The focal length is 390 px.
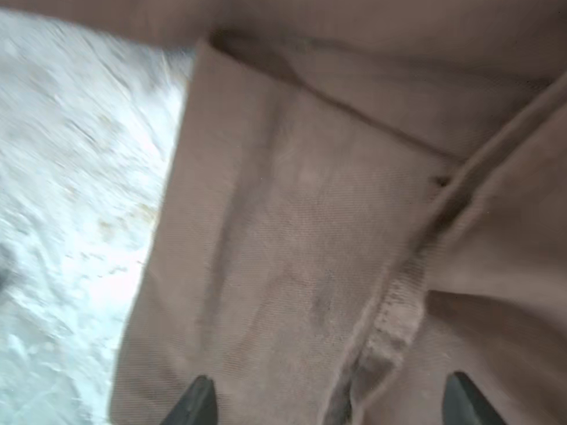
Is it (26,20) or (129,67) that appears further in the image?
(26,20)

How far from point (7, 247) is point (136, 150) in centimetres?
17.7

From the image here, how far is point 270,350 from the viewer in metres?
0.231

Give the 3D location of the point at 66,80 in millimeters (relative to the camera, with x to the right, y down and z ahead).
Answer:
(-164, -96, 311)

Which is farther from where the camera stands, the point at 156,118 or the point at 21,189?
the point at 21,189

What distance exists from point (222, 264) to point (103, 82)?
0.525ft

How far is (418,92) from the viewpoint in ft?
0.574

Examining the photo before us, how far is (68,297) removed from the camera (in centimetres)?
33.7

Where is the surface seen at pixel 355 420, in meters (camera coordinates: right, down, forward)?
(0.026, 0.069, 0.144)

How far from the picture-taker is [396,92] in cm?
18.1

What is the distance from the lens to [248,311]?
23.7cm

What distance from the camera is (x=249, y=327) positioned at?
0.238 meters

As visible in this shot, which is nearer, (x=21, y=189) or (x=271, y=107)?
(x=271, y=107)

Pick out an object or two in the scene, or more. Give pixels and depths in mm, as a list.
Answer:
- rumpled ridge [385, 333]: 142 mm

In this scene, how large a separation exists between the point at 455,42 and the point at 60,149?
11.84 inches

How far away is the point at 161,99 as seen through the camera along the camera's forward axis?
26.6 cm

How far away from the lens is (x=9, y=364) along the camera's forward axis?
1.275 feet

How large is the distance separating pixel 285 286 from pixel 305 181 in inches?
2.21
